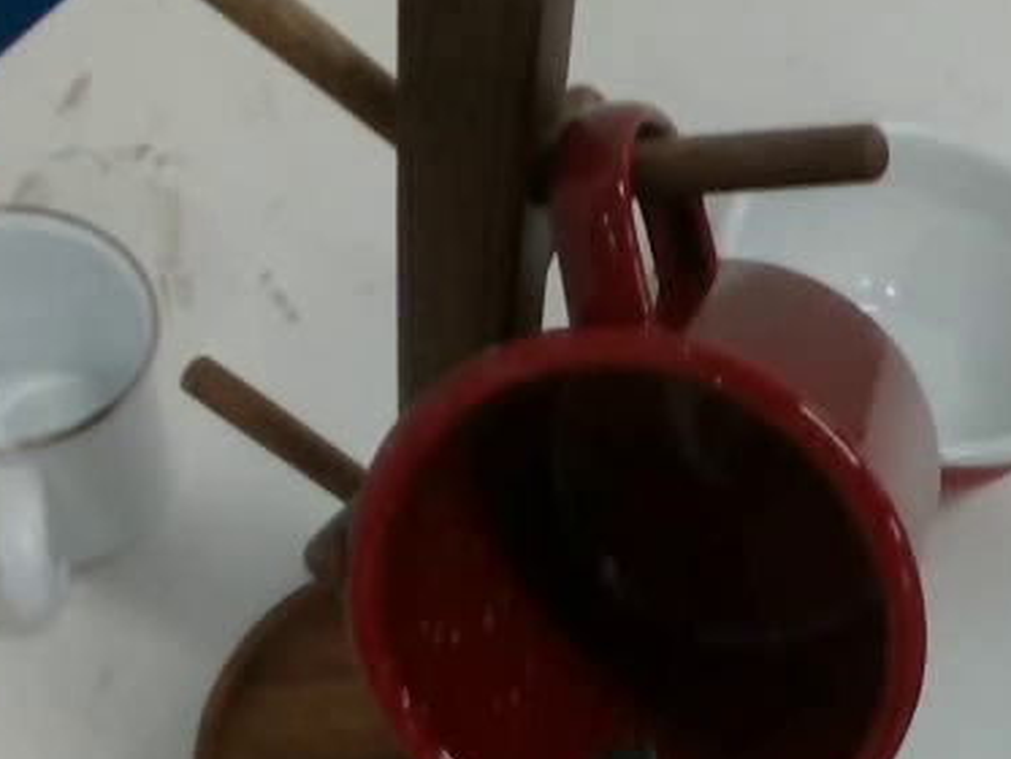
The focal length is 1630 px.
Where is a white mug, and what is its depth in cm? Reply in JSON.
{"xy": [14, 378], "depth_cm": 53.3}
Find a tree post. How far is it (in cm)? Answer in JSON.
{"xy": [472, 174], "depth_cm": 26.9}
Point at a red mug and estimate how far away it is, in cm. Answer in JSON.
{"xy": [646, 622], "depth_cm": 36.1}
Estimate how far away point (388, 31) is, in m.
0.658
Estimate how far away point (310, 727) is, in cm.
49.3
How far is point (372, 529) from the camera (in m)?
0.271
